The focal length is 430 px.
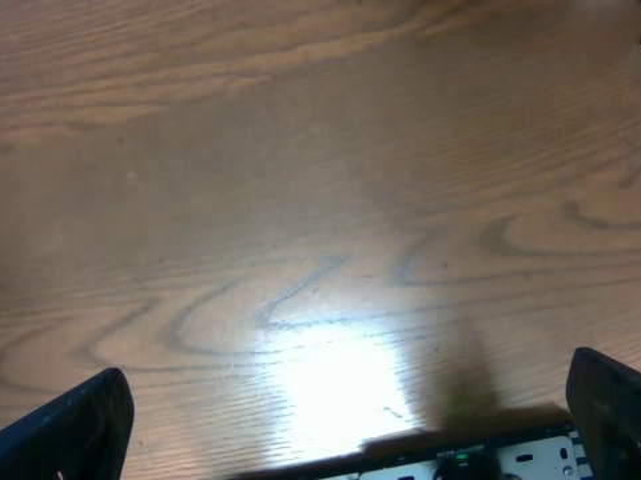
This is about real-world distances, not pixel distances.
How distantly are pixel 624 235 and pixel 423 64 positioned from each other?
0.242 m

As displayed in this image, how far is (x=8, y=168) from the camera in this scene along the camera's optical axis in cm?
44.9

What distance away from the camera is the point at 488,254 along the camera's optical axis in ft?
1.316

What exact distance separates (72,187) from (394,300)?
34.1 centimetres

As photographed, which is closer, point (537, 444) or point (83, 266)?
point (537, 444)

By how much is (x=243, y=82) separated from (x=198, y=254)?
6.79 inches

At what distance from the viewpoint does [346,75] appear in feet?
1.317

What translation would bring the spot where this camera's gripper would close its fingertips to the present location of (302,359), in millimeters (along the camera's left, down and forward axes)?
(21, 84, 337)

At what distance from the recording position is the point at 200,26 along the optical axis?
413 mm

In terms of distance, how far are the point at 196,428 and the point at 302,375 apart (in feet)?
0.416

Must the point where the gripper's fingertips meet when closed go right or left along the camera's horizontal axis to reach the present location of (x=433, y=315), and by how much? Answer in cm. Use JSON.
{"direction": "right", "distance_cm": 10.5}

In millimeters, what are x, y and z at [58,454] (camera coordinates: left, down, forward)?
(44, 36, 74)

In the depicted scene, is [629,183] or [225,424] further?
[225,424]

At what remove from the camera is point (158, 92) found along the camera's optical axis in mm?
424

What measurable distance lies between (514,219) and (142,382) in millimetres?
406

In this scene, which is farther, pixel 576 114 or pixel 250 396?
pixel 250 396

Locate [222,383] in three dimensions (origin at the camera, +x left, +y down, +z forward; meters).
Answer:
(0.099, 0.146, 0.444)

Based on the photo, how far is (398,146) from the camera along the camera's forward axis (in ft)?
1.319

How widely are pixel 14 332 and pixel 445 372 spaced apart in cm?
44.9

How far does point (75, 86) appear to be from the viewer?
1.419 ft

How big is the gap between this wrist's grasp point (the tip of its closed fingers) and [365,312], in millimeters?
330

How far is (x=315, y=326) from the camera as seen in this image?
0.427m

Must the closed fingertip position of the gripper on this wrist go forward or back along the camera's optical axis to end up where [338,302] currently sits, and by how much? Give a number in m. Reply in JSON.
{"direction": "forward", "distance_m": 0.327}

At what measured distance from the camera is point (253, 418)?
444mm

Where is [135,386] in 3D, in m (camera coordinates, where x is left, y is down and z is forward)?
(0.192, 0.152, 0.456)
